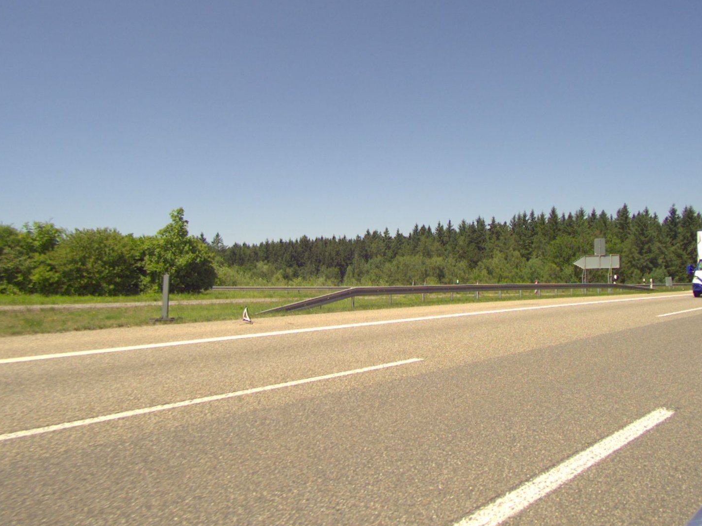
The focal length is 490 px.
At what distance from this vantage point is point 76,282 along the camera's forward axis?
24681 mm

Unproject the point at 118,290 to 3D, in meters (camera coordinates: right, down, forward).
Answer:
(-12.62, 1.45, 25.87)

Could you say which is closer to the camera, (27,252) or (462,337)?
(462,337)

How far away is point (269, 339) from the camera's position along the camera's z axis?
9742 millimetres

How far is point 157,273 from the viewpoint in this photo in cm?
2529

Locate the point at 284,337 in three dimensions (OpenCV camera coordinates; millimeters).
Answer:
(-1406, 1487, 10133)

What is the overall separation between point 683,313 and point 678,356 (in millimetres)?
9657

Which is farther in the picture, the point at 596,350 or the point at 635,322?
the point at 635,322

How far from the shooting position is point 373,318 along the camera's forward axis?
540 inches

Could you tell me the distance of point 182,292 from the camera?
26.3 meters

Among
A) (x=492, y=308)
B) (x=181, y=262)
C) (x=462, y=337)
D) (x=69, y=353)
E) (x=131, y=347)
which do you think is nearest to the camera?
(x=69, y=353)

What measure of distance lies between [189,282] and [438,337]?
1914cm

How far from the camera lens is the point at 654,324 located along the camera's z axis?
1308 centimetres

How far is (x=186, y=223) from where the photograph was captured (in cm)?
2629

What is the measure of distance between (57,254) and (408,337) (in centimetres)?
2232

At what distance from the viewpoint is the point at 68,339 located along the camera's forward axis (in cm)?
947

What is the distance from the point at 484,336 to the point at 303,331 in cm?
396

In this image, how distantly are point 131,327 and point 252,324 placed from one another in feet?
9.47

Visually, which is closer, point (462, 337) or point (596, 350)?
point (596, 350)

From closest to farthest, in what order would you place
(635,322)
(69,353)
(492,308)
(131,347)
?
(69,353) < (131,347) < (635,322) < (492,308)

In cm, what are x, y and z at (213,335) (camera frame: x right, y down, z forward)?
(-293, 148, 1025)

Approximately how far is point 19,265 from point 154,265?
23.2 feet

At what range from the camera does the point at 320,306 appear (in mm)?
16184
